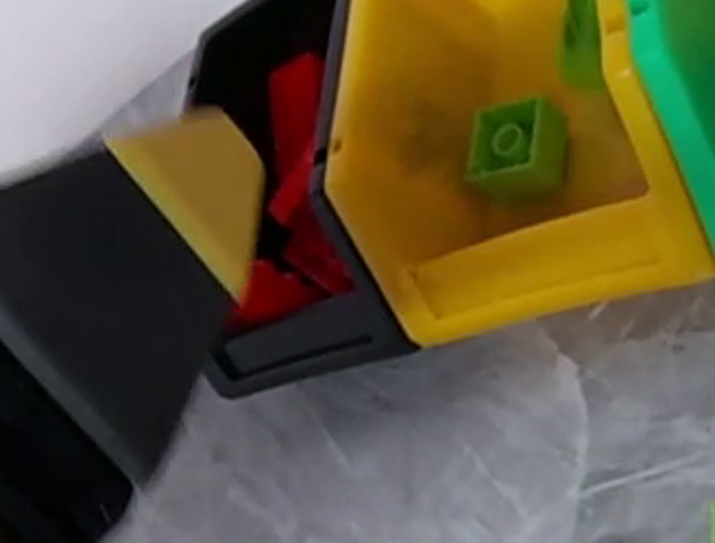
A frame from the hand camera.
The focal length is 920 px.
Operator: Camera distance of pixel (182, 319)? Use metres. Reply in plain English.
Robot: That's 0.156 metres.
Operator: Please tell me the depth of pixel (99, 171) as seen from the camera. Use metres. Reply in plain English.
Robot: About 0.151 metres.
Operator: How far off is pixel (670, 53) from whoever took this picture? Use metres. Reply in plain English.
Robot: Close to 0.232 metres.
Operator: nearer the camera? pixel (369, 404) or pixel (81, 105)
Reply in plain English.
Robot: Pixel (369, 404) is closer to the camera.
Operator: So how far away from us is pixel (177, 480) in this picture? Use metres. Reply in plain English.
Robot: Around 0.469 metres.
